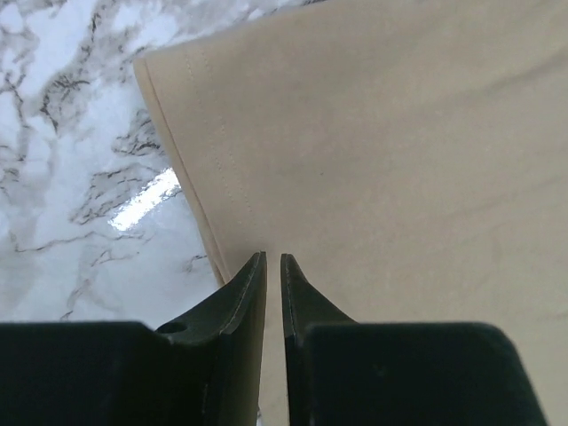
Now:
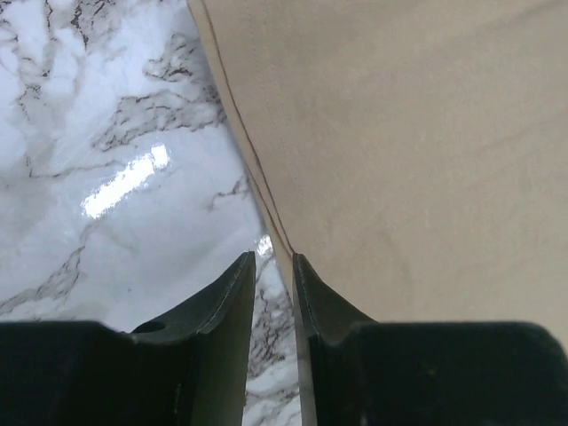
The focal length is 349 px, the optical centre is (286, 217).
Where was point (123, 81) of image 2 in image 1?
[94, 158]
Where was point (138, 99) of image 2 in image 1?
[109, 175]
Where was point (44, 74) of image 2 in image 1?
[20, 159]
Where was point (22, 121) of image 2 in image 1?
[4, 202]
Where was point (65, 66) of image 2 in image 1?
[38, 149]
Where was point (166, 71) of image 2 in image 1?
[134, 146]
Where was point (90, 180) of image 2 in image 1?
[72, 251]
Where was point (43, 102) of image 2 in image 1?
[21, 184]
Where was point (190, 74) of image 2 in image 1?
[157, 146]
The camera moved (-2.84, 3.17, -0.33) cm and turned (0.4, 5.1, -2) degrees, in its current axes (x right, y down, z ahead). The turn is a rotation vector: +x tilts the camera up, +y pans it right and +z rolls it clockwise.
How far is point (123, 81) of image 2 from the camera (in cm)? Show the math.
Same point in image 1: (94, 158)
Lens distortion: small
Without the rotation = (94, 158) rotated by (-0.4, -5.1, 2) degrees = (54, 150)
Disparity in x = 54 - 123 = -69 px
Pixels from centre = 54 - 286 = -232 px
Depth = (focal length * move right - pixels from centre * move ahead) / disparity = (349 * (-2.84) - (-232) * (-0.33)) / (-69) = (-991.16 - 76.56) / (-69) = -1067.72 / (-69) = 15.5 cm
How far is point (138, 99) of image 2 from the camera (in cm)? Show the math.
Same point in image 1: (109, 175)
Lens distortion: small
Without the rotation = (109, 175) rotated by (-0.4, -5.1, 2) degrees = (70, 168)
Disparity in y = 168 - 99 = 69 px
Pixels from centre = 168 - 217 = -49 px
Depth = (focal length * move down - pixels from centre * move ahead) / disparity = (349 * 3.17 - (-49) * (-0.33)) / 69 = (1106.33 - 16.17) / 69 = 1090.16 / 69 = 15.8 cm
